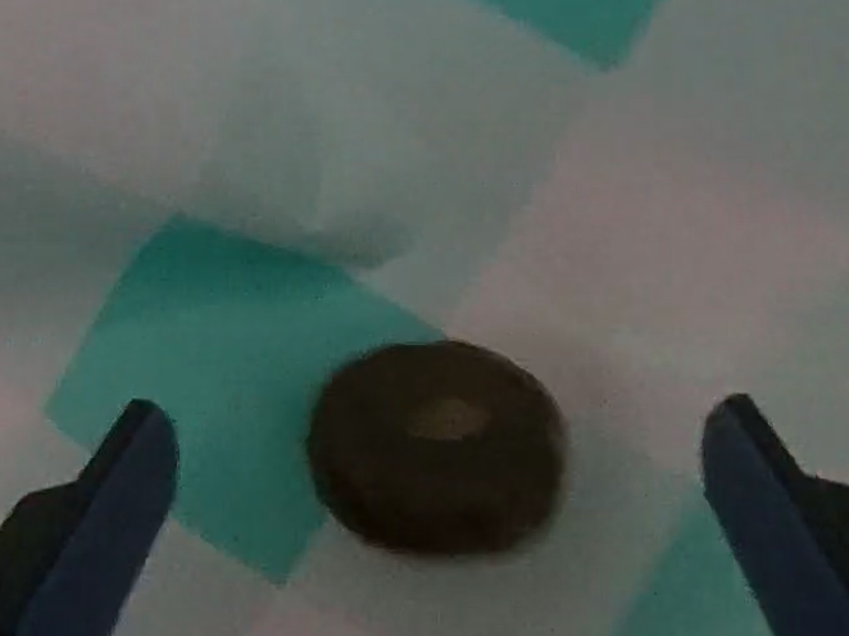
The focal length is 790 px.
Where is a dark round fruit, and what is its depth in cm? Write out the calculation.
Position in the image: (435, 451)
Edges: (307, 449), (563, 449)
Size in the image = 563 − 307 = 256 px
Actual size ≈ 4.0 cm
Distance = focal length × actual size / size in the image = 790 × 4.0 / 256 = 12.3 cm
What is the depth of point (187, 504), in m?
0.133
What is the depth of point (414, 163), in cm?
13.4
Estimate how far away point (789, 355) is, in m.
0.134
